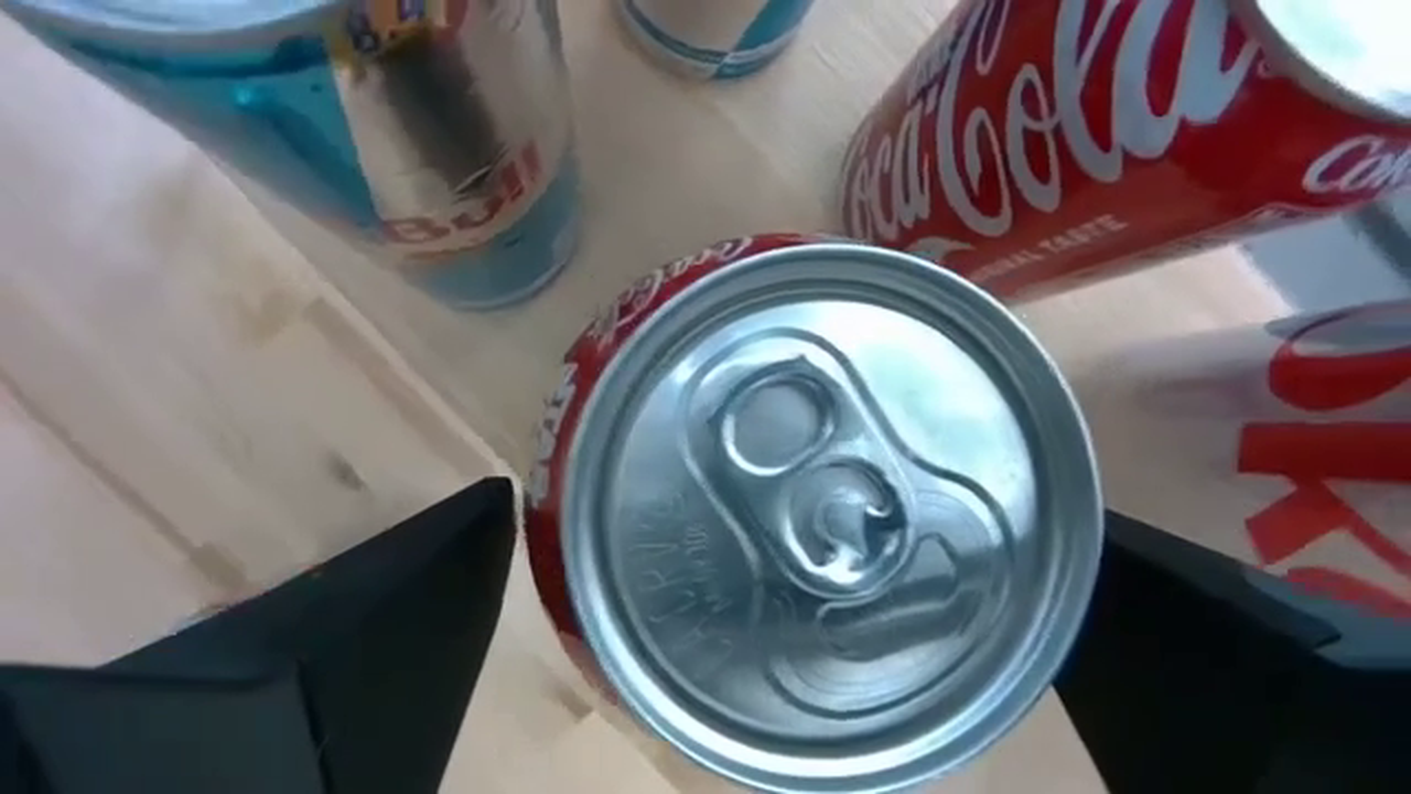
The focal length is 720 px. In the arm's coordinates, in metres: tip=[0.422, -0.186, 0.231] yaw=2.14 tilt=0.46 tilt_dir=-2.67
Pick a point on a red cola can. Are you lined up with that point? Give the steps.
Red cola can: at (827, 508)
Spot straight below the gripper: (769, 517)
Error right in the picture ≈ 0.000 m
Error up in the picture ≈ 0.004 m
Picture right, in the arm's axes = (cos(yaw), sin(yaw)) = (cos(2.14), sin(2.14)) = (-0.539, 0.842)
Picture up, in the arm's axes = (-sin(yaw), cos(yaw)) = (-0.842, -0.539)
Move = error right · picture right + error up · picture up = 0.000 · (-0.539, 0.842) + 0.004 · (-0.842, -0.539) = (-0.003, -0.002) m
New position = tip + move = (0.422, -0.186) + (-0.003, -0.002) = (0.419, -0.188) m
Length of the move = √((-0.003)² + (-0.002)²) = 0.004 m
Lined up (within 0.02 m)? 0.004 < 0.02, so yes
